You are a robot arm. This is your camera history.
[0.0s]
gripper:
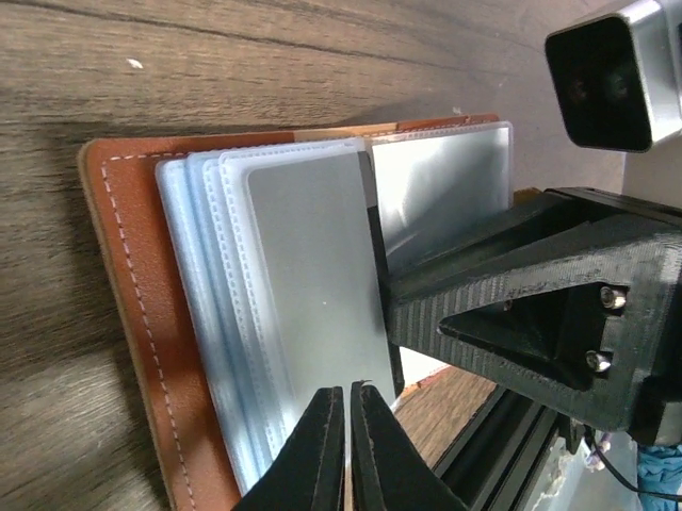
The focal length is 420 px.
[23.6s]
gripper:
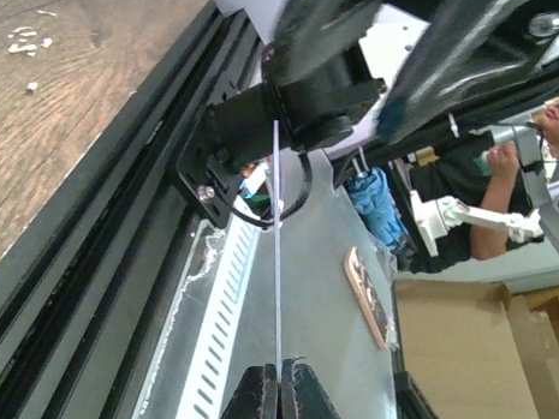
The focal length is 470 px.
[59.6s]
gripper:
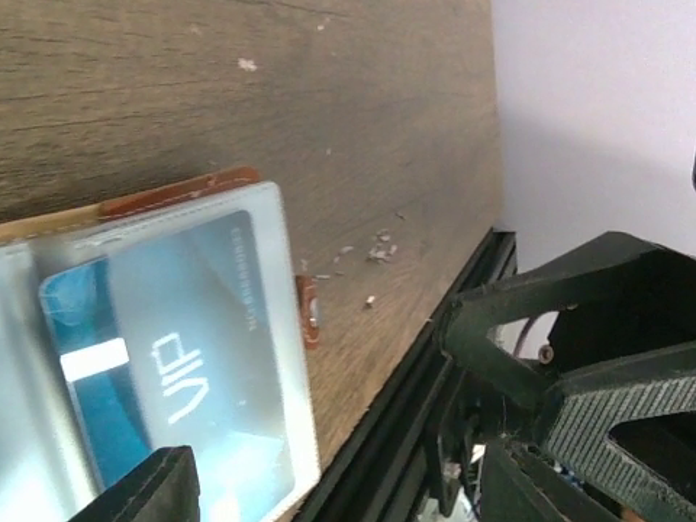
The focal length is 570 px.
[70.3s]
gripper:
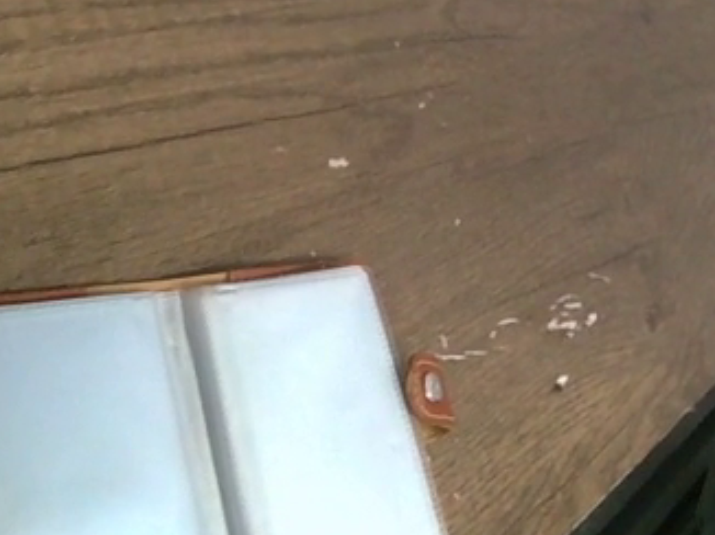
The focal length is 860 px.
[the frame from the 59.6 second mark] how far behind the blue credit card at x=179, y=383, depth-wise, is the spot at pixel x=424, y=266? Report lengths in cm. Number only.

22.9

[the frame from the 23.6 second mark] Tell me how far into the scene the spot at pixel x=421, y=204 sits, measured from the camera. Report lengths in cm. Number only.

140.6

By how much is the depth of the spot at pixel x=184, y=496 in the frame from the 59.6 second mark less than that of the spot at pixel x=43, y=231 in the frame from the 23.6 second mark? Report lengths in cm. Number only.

15.8

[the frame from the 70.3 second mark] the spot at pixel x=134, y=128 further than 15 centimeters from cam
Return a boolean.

true

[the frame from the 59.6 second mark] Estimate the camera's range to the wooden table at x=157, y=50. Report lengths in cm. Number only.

14.5

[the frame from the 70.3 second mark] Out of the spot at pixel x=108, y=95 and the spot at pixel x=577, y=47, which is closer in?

spot at pixel x=108, y=95

